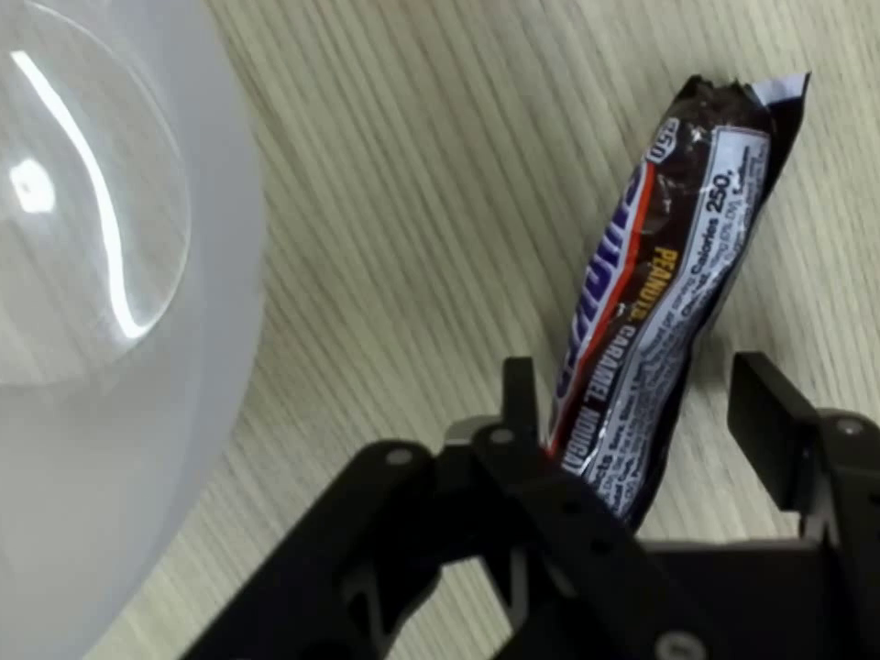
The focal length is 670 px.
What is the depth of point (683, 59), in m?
0.17
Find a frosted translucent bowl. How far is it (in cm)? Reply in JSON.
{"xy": [93, 203], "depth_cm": 18.0}
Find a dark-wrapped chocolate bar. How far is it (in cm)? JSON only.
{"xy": [665, 262], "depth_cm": 15.8}
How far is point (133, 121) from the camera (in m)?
0.17
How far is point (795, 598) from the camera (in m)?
0.09
